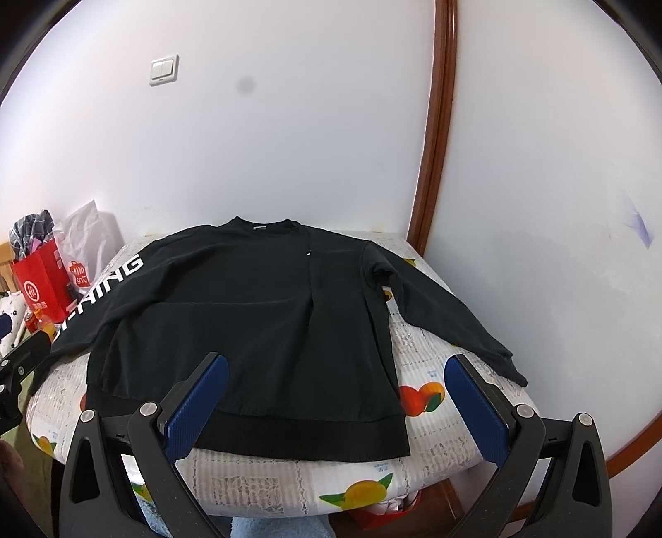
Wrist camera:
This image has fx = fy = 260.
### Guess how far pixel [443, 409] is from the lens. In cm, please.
32 centimetres.

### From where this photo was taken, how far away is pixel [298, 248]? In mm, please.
649 millimetres.

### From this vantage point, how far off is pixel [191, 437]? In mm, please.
71 millimetres.

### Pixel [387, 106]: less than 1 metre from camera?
Yes.

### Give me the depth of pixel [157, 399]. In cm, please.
26 centimetres.

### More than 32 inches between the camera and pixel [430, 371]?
No.

